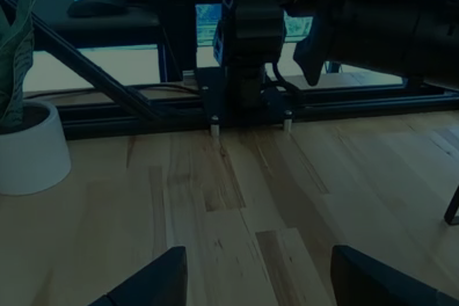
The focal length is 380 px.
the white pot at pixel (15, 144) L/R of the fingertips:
Left.
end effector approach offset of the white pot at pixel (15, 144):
0.291 meters.
